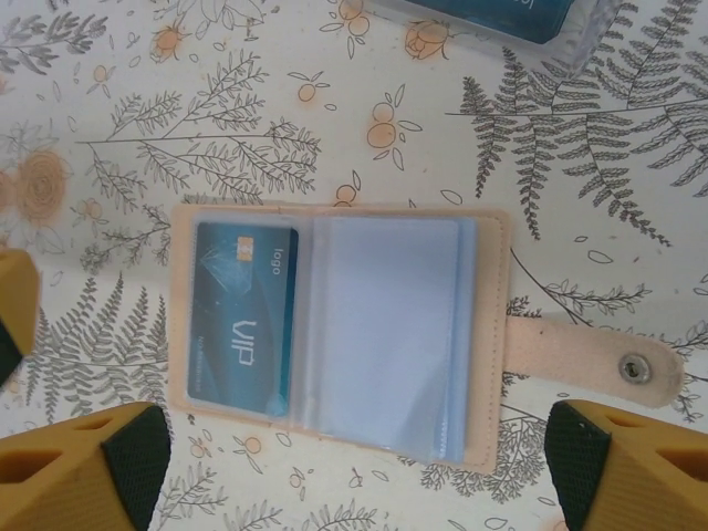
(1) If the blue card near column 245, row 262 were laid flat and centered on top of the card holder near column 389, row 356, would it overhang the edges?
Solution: no
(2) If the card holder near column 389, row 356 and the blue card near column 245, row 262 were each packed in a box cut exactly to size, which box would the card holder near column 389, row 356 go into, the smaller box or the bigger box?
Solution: the bigger box
